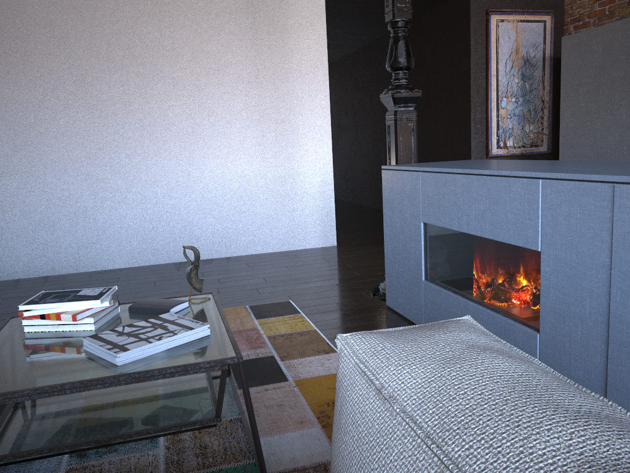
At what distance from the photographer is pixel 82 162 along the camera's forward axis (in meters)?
4.64

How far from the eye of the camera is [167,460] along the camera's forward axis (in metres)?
1.74

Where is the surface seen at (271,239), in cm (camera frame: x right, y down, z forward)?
(-41, 0, 519)

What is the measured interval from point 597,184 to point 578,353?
55 centimetres

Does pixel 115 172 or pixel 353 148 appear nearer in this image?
pixel 115 172

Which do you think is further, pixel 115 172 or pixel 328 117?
pixel 328 117

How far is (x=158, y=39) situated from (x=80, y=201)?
154 centimetres

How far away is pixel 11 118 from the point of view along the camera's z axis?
4.45 metres

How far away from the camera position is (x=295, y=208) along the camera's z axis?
521 cm

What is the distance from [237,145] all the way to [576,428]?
464 cm

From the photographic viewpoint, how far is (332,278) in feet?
13.3

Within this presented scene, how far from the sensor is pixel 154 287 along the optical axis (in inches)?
161

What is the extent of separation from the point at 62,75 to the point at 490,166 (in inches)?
146

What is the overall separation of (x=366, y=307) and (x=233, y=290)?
3.46 ft

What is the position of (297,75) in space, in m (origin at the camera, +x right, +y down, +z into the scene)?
(-0.16, -1.52, 5.04)

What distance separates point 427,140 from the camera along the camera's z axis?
6.52m

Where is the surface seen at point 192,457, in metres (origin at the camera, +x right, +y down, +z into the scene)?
(-0.39, 0.70, 1.74)

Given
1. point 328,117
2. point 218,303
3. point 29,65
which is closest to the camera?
point 218,303

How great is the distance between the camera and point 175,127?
4.81m

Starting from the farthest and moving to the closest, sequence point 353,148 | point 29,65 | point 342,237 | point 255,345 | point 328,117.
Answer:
point 353,148 > point 342,237 > point 328,117 > point 29,65 > point 255,345

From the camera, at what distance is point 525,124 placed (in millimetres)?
5710

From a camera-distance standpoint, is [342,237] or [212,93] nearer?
[212,93]

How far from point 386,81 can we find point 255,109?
3102mm
